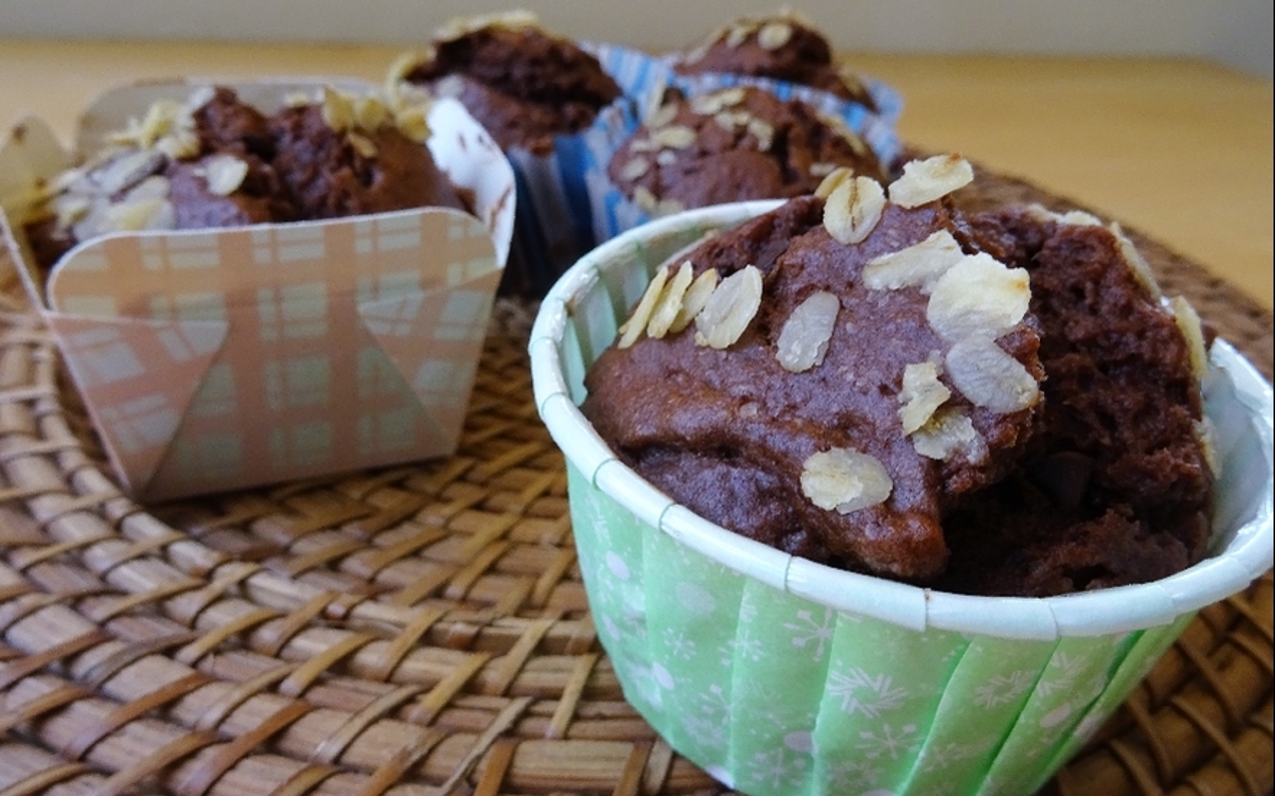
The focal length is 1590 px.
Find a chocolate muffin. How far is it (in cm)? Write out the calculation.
Position in the image: (919, 391)
Endpoints: (616, 343), (1205, 439)
Size in the image = √((1205 - 616)² + (439 - 343)²) = 597 px
Real size ≈ 5.6 cm
Depth = focal length · real size / size in the image = 1590 · 5.6 / 597 = 14.9 cm
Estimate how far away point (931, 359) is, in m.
0.14
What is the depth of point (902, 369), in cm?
14.3
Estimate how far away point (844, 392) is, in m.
0.14
